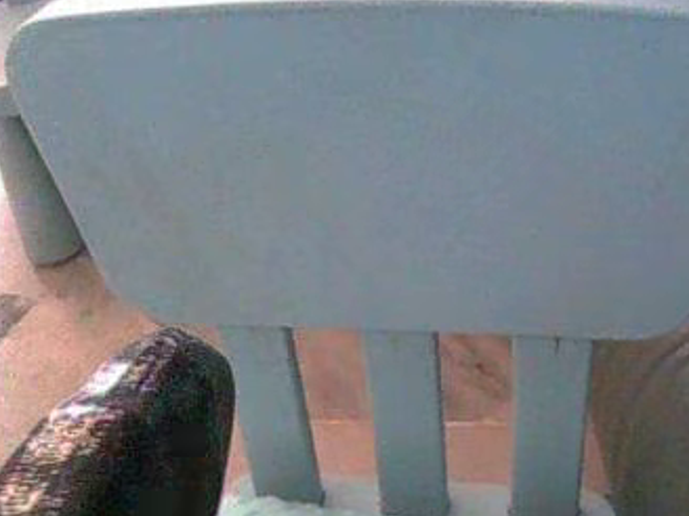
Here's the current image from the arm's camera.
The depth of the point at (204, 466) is 9.4 cm.
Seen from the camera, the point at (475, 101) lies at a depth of 39.8 cm.
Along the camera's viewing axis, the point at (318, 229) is 45.8 cm out.
